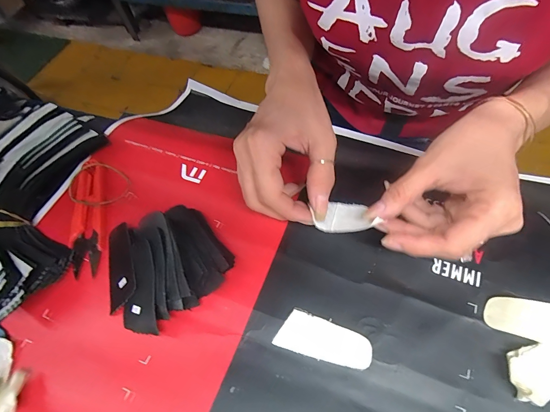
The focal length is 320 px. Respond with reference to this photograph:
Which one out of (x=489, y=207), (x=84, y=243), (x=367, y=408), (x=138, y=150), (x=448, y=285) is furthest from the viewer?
(x=138, y=150)

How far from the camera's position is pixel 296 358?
233 millimetres

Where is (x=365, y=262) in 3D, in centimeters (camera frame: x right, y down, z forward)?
(7.4, 4.7, 25.7)

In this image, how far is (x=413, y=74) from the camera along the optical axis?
27.9cm

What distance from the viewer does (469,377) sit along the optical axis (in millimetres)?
213

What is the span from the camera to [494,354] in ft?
0.720

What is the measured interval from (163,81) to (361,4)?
65.00 inches

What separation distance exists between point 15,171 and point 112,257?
11.8 cm

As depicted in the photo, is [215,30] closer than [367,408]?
No

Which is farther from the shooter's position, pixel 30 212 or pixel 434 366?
pixel 30 212

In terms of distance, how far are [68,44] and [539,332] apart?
245.8 centimetres

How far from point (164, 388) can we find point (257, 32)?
1776mm

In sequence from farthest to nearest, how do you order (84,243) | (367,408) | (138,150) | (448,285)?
(138,150)
(84,243)
(448,285)
(367,408)

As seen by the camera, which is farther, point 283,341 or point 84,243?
point 84,243

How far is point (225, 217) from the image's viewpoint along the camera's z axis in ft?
0.970

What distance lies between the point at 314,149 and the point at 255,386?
178 millimetres

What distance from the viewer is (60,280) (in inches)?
11.03

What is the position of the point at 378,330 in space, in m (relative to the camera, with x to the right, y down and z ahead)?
(0.078, 0.093, 0.233)

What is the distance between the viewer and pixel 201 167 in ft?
1.058

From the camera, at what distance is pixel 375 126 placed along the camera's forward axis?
16.01 inches

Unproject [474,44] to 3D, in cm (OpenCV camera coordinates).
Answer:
(15.1, -12.2, 23.1)

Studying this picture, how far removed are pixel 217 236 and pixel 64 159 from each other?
17.2 cm

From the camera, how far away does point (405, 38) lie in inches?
9.76
